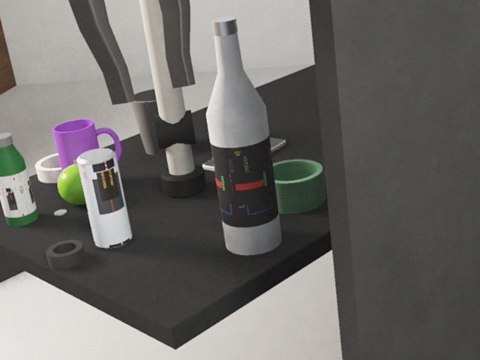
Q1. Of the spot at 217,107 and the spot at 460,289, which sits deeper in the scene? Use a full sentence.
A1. From the camera's viewpoint, the farther of the spot at 217,107 and the spot at 460,289 is the spot at 217,107.

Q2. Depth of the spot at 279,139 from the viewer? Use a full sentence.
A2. Measured from the camera, the spot at 279,139 is 138.7 cm away.

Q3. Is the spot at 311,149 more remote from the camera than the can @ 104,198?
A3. yes

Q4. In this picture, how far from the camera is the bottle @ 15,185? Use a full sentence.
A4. The bottle @ 15,185 sits 117.1 cm from the camera.

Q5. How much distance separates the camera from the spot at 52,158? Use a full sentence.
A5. Relative to the camera, the spot at 52,158 sits at a depth of 141.6 cm.

